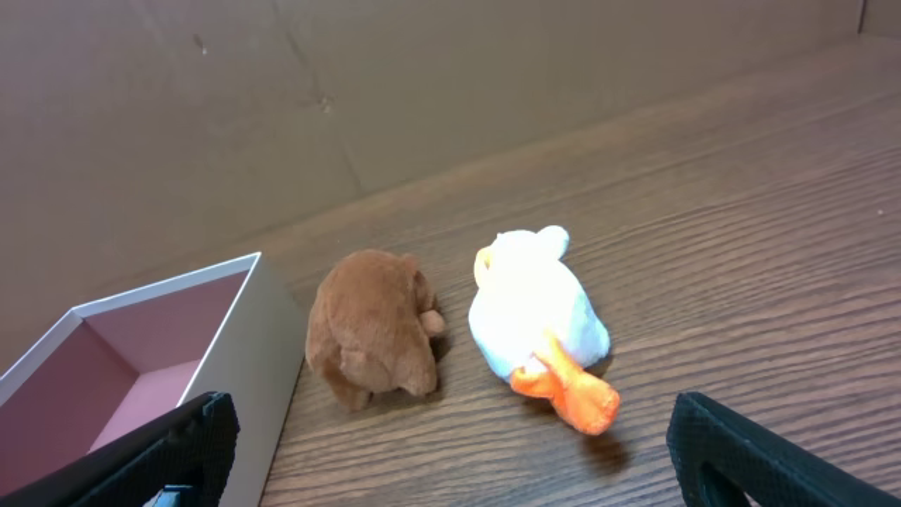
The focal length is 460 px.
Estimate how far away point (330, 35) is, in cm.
52.2
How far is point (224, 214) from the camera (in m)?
0.634
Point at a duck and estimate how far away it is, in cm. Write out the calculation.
Position in the image: (537, 326)
Edge pixels: (486, 359), (596, 315)
Apparent span = sqrt((596 - 486)^2 + (359 - 315)^2) = 118 px
True span: about 7.1 cm
Distance from the camera = focal length * true span / apparent span = 460 * 7.1 / 118 = 27.7 cm
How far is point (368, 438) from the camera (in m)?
0.302
